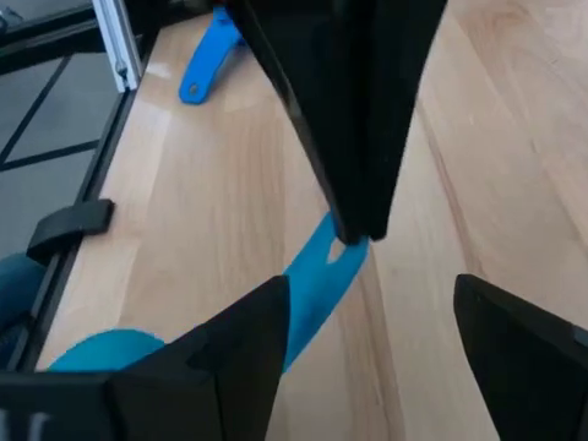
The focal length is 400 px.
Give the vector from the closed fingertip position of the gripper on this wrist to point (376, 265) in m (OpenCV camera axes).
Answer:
(0.018, 0.002, 0.079)

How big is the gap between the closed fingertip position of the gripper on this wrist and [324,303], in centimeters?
1.4

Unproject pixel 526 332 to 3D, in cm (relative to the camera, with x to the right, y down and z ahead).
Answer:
(4.3, 2.1, 6.9)

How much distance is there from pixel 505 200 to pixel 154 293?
0.612 ft

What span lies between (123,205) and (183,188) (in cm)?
4.3

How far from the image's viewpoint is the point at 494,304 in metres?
0.08

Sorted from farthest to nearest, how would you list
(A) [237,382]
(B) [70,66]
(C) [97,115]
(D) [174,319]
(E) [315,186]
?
(B) [70,66]
(C) [97,115]
(E) [315,186]
(D) [174,319]
(A) [237,382]

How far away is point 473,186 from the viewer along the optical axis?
0.640 ft

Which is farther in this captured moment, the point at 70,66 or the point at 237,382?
the point at 70,66

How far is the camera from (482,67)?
245 millimetres

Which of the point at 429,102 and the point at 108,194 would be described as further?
the point at 108,194

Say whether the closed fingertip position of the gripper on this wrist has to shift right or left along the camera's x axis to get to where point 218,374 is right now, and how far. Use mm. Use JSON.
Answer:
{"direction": "left", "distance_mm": 32}

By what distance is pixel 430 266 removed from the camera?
177 mm

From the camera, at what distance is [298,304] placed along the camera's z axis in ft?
0.37

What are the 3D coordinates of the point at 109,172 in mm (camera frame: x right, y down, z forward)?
(-132, -35, 302)

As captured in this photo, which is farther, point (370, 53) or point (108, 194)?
point (108, 194)

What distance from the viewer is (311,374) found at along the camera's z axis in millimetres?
167

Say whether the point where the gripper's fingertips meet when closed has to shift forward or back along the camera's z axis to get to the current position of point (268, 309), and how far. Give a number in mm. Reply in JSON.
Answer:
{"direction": "back", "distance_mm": 23}

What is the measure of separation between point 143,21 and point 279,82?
0.39 m

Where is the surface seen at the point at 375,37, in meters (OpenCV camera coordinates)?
(0.017, -0.038, 0.082)

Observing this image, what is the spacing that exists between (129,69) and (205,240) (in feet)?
0.73

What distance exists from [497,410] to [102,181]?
28.9 cm

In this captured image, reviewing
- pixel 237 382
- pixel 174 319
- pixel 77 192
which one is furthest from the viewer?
pixel 77 192

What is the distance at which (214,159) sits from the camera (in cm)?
27.2

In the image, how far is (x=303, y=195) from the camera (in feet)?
0.75

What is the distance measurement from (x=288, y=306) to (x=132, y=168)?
231 millimetres

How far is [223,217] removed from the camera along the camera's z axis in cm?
23.7
